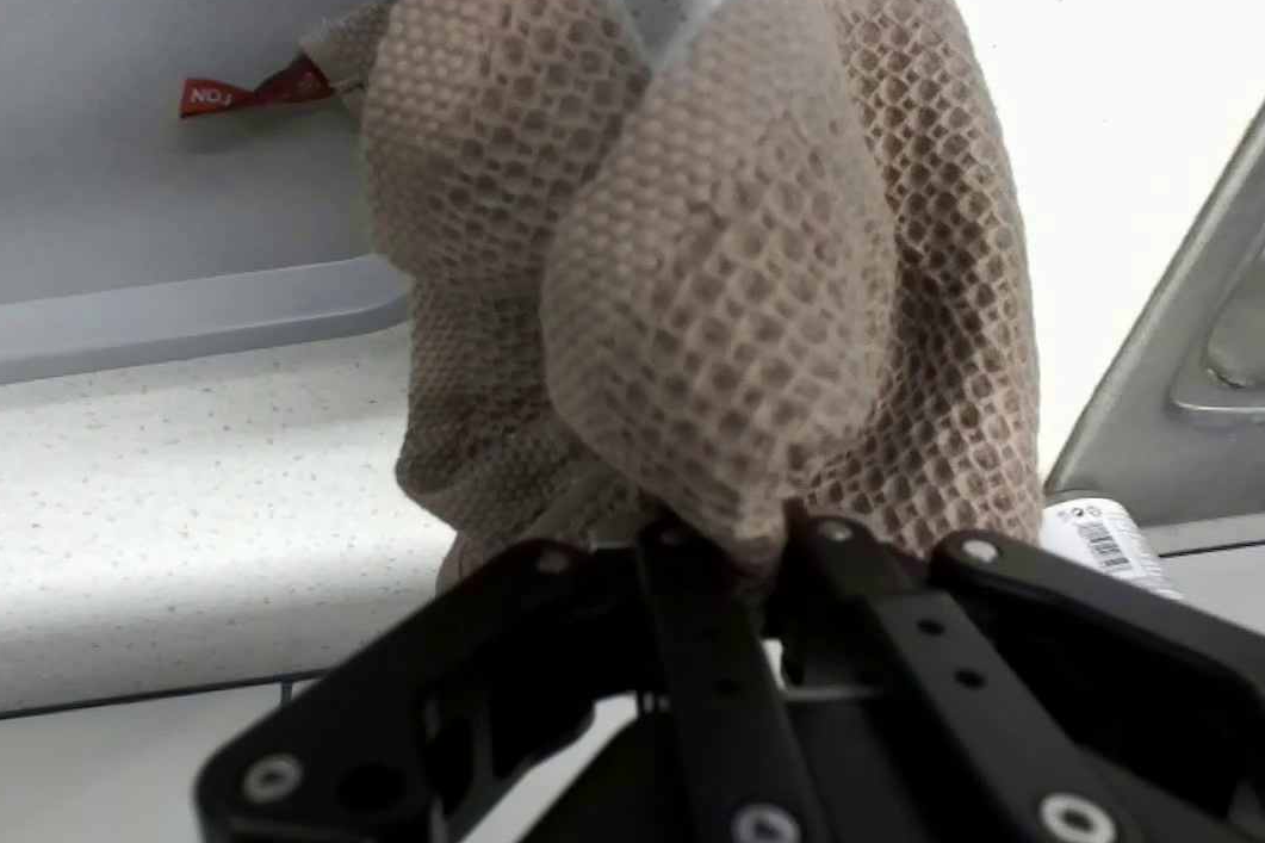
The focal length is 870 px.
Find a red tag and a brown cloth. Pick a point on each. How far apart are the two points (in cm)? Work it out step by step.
Red tag: at (298, 84), depth ≈ 24.9 cm
Brown cloth: at (707, 242), depth ≈ 11.7 cm
Offset in the image plane ≈ 11.6 cm
Depth offset = 24.9 - 11.7 = 13.2 cm
Straight-line distance = √(offset in the image plane² + depth offset²) = √(11.6² + 13.2²) = 17.6 cm
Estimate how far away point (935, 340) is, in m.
0.15
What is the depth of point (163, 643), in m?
0.40
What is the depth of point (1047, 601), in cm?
10.8
